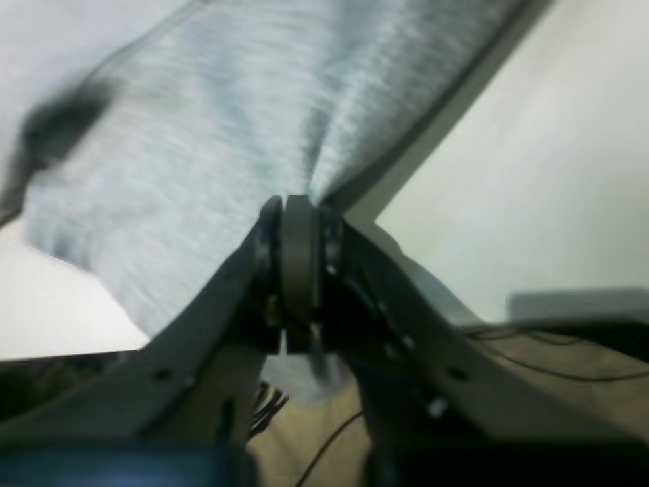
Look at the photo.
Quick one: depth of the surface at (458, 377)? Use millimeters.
56 mm

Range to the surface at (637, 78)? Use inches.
3.4 in

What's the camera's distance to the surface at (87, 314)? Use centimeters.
19.8 cm

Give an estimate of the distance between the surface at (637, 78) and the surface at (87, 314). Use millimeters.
241 mm

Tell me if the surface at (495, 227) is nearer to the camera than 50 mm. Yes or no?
no

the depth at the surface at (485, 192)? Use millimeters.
105 mm

